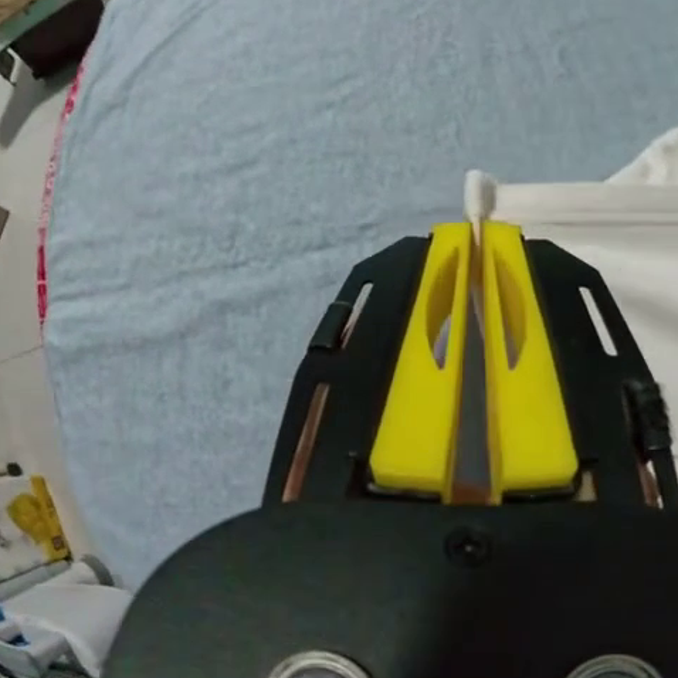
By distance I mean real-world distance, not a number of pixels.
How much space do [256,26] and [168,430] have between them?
9.19 inches

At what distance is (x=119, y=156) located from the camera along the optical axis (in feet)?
0.699

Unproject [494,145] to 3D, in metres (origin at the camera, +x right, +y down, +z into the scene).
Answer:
(0.074, -0.095, 0.170)

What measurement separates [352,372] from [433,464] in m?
0.026

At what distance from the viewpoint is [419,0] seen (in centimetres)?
18.4

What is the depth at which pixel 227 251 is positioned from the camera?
0.635 feet

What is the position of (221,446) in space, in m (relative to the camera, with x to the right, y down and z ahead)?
(-0.056, 0.050, 0.189)

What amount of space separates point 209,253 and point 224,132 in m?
0.067

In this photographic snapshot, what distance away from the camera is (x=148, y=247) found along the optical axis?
203 mm

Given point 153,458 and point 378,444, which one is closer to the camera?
point 378,444

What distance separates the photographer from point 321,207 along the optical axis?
0.609ft

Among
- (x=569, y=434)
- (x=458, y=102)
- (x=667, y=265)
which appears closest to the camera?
(x=569, y=434)

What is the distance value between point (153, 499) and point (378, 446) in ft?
0.569

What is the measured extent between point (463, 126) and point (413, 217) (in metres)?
0.056

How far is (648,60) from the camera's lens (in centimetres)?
15.1

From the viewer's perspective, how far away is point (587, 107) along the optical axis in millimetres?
160

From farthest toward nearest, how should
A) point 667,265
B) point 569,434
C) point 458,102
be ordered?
point 458,102 → point 667,265 → point 569,434

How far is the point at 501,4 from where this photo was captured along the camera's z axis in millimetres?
173

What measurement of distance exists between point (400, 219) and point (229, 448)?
133mm

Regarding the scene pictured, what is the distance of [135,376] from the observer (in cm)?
20.0

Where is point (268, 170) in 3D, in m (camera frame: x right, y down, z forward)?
(-0.039, -0.081, 0.192)

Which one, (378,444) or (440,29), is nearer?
(378,444)

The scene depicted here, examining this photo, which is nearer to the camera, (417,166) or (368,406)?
(368,406)
